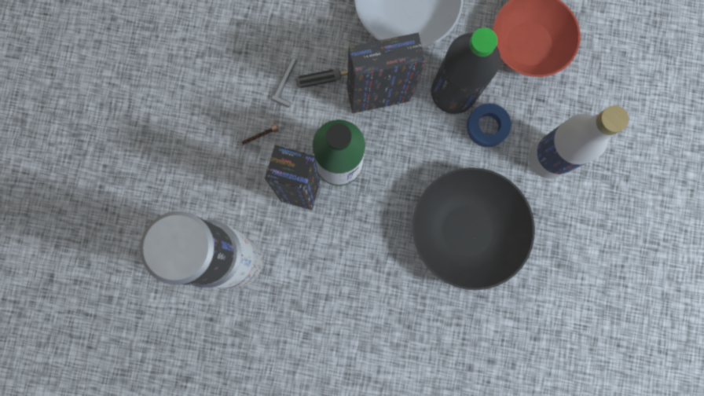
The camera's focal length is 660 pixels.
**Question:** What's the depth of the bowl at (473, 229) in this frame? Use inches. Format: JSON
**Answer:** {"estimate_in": 36.9}

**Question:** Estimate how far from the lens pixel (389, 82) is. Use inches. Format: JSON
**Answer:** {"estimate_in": 33.2}

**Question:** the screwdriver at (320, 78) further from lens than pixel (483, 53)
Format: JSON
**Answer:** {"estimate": true}

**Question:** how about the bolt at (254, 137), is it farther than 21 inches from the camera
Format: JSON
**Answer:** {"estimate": true}

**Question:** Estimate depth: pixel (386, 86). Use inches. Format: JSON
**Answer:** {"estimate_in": 33.9}

